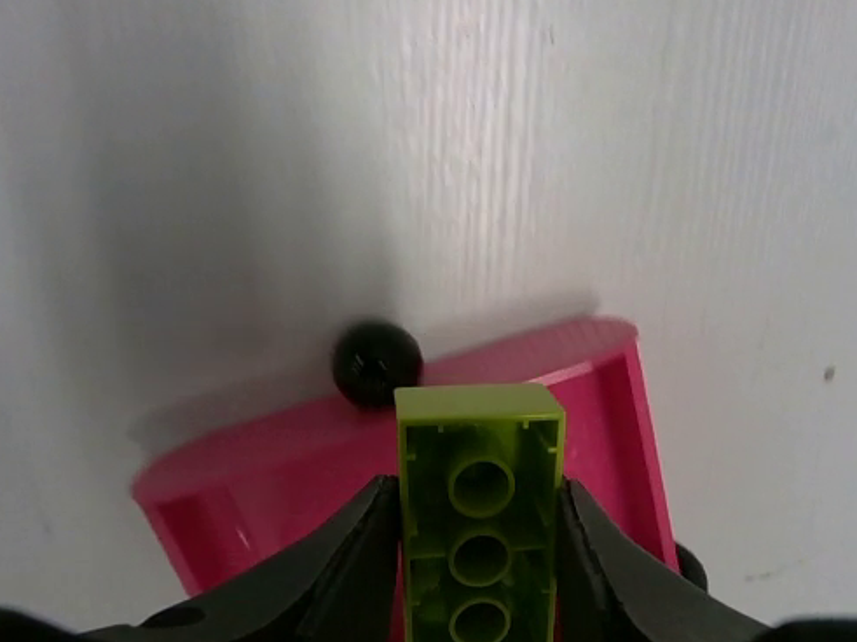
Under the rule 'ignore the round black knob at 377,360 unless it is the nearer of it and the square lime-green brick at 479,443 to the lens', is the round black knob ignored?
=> yes
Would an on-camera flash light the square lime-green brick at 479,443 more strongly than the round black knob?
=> yes
